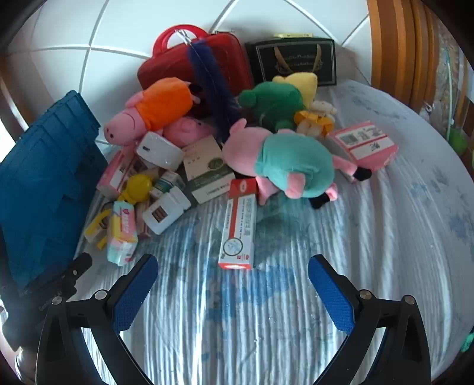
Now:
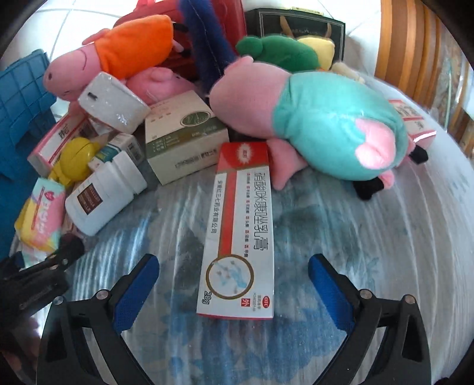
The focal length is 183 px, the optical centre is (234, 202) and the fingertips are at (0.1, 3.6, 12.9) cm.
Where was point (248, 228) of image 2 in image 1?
[241, 226]
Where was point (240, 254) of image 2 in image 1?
[238, 237]
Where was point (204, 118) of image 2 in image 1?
[220, 164]
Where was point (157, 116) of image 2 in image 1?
[191, 159]
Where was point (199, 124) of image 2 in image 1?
[218, 168]
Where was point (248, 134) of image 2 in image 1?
[245, 174]
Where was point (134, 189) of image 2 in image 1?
[184, 208]
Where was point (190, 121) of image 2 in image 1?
[212, 166]
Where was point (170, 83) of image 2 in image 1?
[195, 132]
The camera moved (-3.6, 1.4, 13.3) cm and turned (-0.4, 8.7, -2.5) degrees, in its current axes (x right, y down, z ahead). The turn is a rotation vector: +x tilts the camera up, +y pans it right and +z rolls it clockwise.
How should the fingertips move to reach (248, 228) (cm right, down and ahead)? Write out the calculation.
In image 1: (241, 226)
Lens distortion: small
Corrected for the turn = (241, 226) rotated by (0.4, -8.7, 2.5) degrees = (212, 225)
Shift in x = 212 - 248 = -36 px
Pixels from centre = 212 - 234 = -22 px
Depth = (focal length × move right - pixels from centre × move ahead) / shift = (183 × (-3.6) - (-22) × 13.3) / (-36) = (-658.8 - (-292.6)) / (-36) = -366.2 / (-36) = 10.2 cm
Right of the camera = (x - centre x) × depth / focal length = (248 - 234) × 10.2 / 183 = 0.8 cm
Down from the camera = (y - centre y) × depth / focal length = (228 - 202) × 10.2 / 183 = 1.4 cm
Offset = (right, down, depth) - fingertips = (0.8, 1.4, 10.2) - (0.1, 3.6, 12.9) = (0.7, -2.2, -2.7) cm
If I closed now, would that point be between the fingertips? no
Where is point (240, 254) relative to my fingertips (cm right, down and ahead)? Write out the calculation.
In image 1: (238, 237)
Lens distortion: small
Corrected for the turn = (238, 237) rotated by (0.4, -8.7, 2.5) degrees = (209, 236)
Shift in x = 209 - 240 = -31 px
Pixels from centre = 209 - 234 = -25 px
Depth = (focal length × move right - pixels from centre × move ahead) / shift = (183 × (-3.6) - (-25) × 13.3) / (-31) = (-658.8 - (-332.5)) / (-31) = -326.3 / (-31) = 10.5 cm
Right of the camera = (x - centre x) × depth / focal length = (240 - 234) × 10.5 / 183 = 0.3 cm
Down from the camera = (y - centre y) × depth / focal length = (254 - 202) × 10.5 / 183 = 3.0 cm
Offset = (right, down, depth) - fingertips = (0.3, 3.0, 10.5) - (0.1, 3.6, 12.9) = (0.2, -0.6, -2.4) cm
If I closed now, would that point be between the fingertips? maybe
